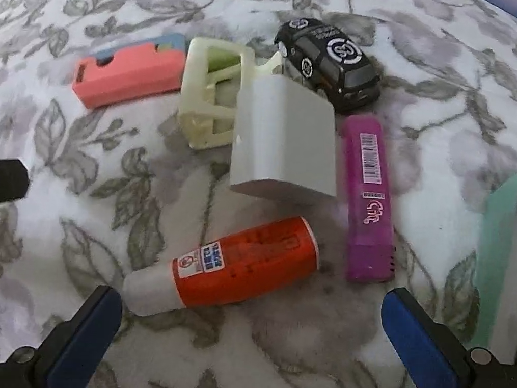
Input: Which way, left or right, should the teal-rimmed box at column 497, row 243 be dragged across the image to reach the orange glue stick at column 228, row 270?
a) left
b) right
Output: a
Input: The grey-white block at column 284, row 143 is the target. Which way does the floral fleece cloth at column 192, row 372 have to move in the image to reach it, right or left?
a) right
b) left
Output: a
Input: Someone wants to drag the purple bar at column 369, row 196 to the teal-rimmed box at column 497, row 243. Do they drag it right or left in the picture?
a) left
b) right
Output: b
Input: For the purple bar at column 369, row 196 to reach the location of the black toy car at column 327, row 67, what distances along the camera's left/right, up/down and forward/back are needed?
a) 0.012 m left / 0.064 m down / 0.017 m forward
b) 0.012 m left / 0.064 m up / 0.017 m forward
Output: b
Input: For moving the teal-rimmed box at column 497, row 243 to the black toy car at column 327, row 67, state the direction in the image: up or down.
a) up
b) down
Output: a
